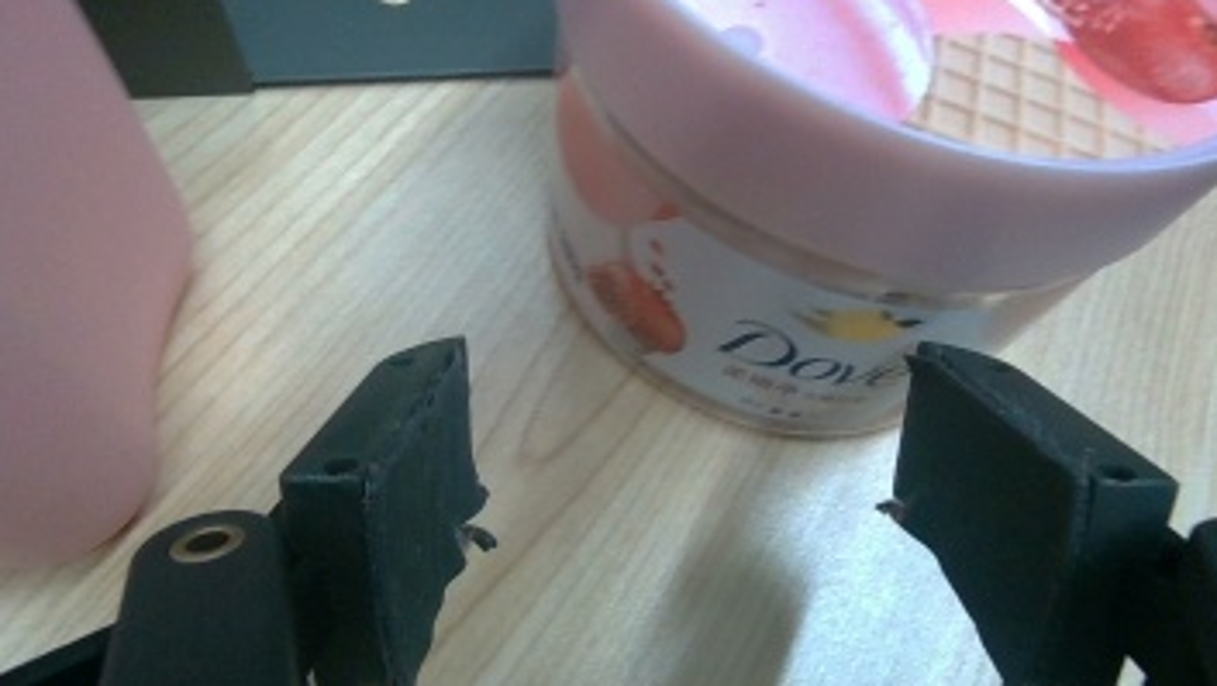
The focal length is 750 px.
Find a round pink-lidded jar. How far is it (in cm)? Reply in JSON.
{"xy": [880, 139], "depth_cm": 7.1}
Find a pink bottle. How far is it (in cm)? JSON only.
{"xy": [39, 225], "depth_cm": 8.3}
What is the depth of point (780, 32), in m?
0.075
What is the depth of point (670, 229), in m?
0.098
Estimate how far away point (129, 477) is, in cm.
10.3
